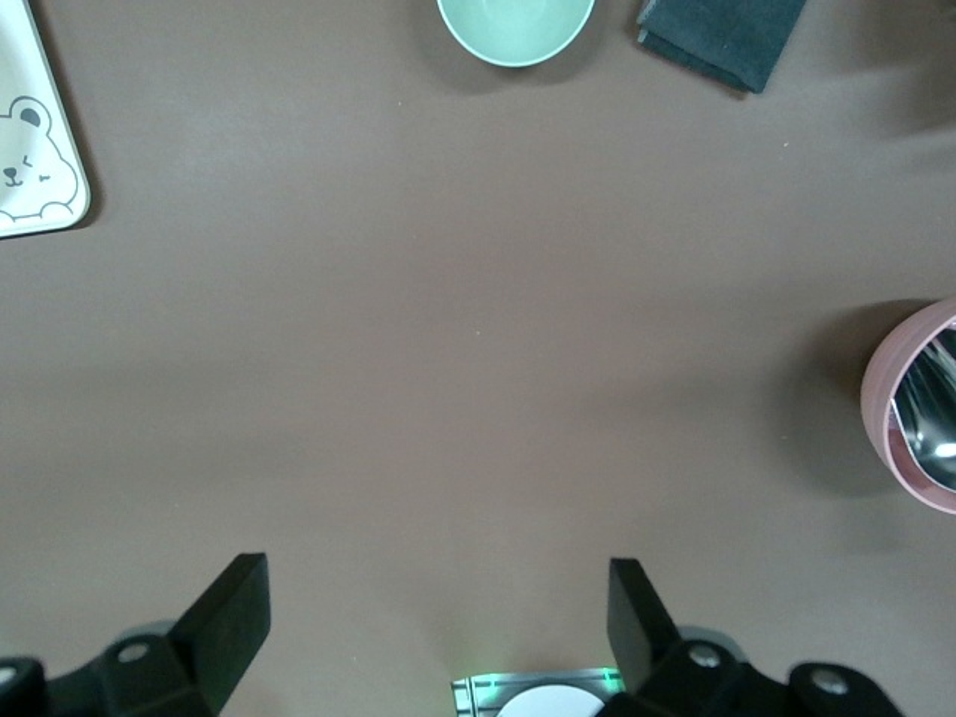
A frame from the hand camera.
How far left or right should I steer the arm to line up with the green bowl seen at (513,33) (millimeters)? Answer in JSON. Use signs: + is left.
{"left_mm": -39}
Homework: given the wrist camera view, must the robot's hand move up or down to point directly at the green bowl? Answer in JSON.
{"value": "up"}
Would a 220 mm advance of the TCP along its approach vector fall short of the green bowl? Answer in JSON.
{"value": true}
